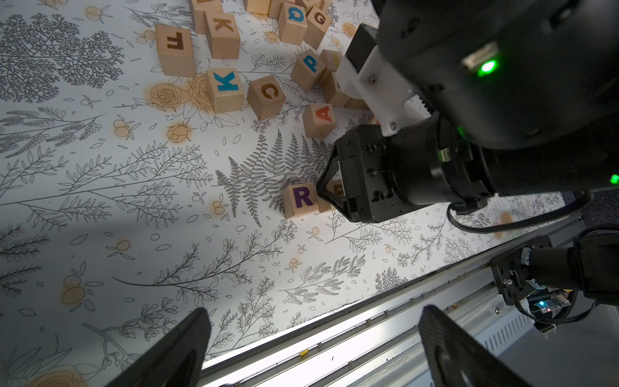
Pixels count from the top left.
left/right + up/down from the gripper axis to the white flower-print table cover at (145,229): You'd move 14.8 cm left and 2.6 cm down.
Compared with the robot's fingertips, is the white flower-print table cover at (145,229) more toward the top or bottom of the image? The white flower-print table cover at (145,229) is closer to the top edge than the robot's fingertips.
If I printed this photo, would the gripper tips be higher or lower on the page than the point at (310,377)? The gripper tips are higher in the photo.
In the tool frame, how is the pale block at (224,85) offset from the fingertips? You'd move 8.9 cm left, 7.9 cm up and 17.9 cm forward.
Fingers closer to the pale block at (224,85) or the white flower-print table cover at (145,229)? Closer one's the white flower-print table cover.
